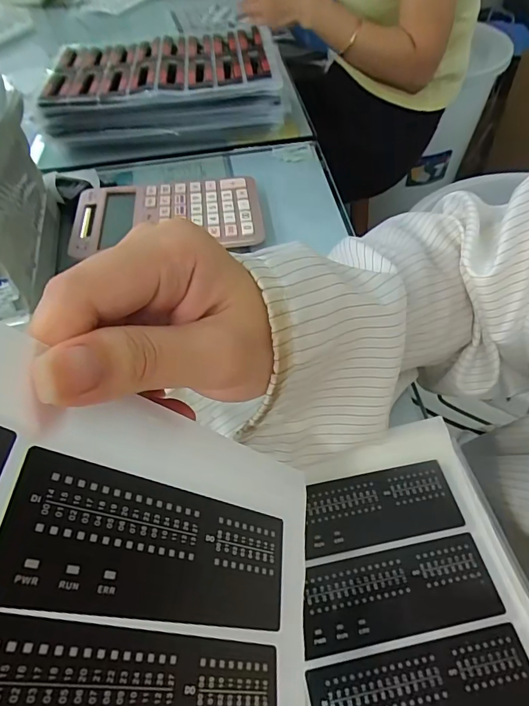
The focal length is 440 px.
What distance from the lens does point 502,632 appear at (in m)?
0.193

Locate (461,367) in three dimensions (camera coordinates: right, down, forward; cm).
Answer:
(13.9, 1.0, 31.2)

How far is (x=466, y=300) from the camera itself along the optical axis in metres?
0.295

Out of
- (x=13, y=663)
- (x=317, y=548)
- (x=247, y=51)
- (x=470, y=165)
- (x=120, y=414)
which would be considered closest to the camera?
(x=13, y=663)

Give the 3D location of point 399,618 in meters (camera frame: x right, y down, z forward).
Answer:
(0.061, 0.119, 0.199)

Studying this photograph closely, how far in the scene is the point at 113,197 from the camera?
0.460 meters

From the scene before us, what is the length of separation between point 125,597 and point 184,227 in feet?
0.369

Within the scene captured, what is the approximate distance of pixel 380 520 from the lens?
0.225m

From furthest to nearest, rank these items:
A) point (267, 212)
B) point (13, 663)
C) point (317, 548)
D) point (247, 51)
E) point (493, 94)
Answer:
point (493, 94) > point (247, 51) > point (267, 212) > point (317, 548) > point (13, 663)

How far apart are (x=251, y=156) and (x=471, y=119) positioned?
1.127 m

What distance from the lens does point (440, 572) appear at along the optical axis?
0.209 metres

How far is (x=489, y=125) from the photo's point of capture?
1404 millimetres

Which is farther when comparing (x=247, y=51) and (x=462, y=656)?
(x=247, y=51)

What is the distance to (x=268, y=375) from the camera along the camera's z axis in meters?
0.167

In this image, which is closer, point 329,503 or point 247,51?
point 329,503

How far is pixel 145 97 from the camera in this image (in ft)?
1.606

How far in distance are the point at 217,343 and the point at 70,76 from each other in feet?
1.863

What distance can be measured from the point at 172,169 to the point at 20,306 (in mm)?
275

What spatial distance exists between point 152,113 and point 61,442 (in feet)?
1.605

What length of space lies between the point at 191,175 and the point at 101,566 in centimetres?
48.1

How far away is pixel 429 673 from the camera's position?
0.186 metres

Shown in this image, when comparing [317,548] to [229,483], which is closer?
[229,483]

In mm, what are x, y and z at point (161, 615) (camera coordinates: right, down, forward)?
(-29, 72, 122)
